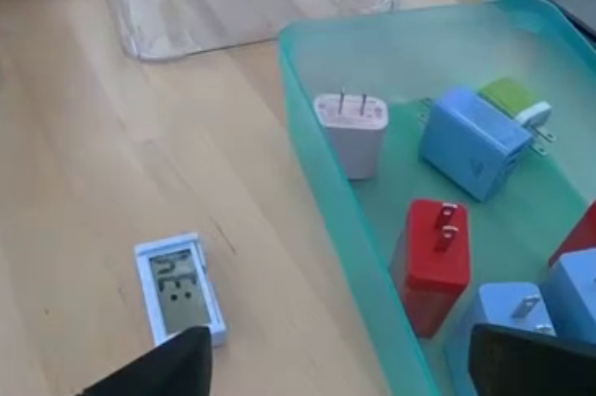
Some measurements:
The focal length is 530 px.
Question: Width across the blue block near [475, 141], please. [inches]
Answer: 2.3

